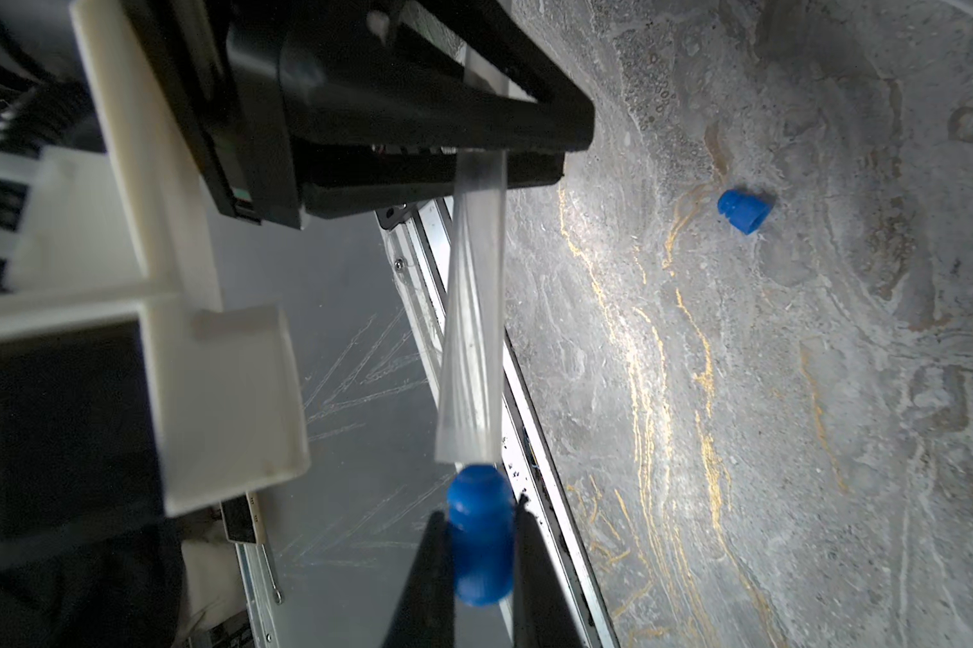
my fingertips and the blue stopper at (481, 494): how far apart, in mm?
about 16 millimetres
